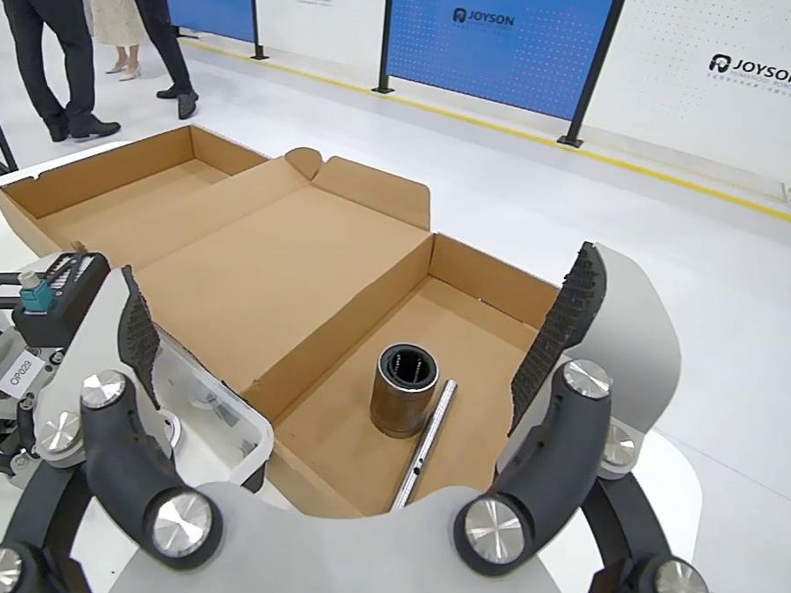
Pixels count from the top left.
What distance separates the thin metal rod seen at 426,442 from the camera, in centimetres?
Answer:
Around 36 cm
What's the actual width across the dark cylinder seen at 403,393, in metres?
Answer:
Around 0.05 m
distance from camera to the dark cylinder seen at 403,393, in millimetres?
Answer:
Around 339 mm
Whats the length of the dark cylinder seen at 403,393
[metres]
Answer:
Around 0.08 m
